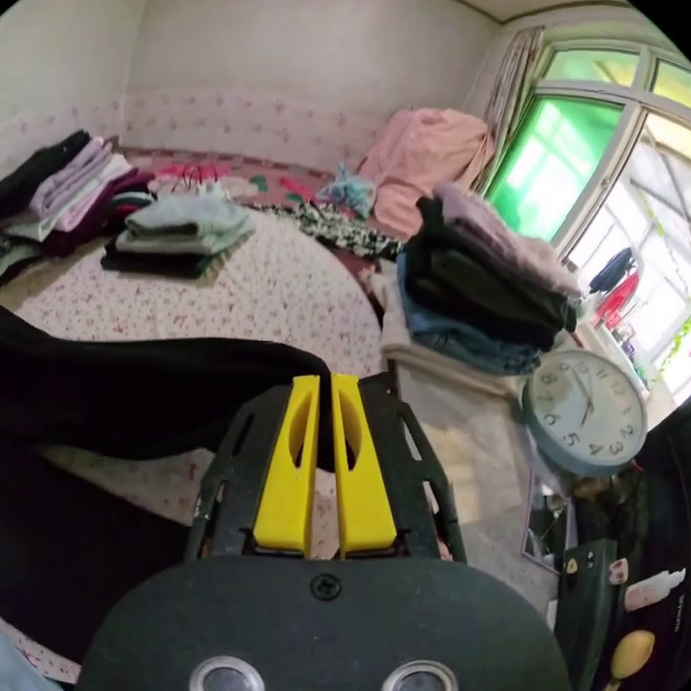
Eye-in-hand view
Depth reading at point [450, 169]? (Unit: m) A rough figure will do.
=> Roughly 1.3 m.
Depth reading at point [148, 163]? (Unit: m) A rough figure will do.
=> Roughly 1.4 m.
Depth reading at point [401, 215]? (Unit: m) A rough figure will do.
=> Roughly 1.5 m.
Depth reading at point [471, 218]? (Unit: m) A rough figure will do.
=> Roughly 0.4 m.
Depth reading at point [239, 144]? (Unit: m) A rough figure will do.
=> Roughly 1.9 m.
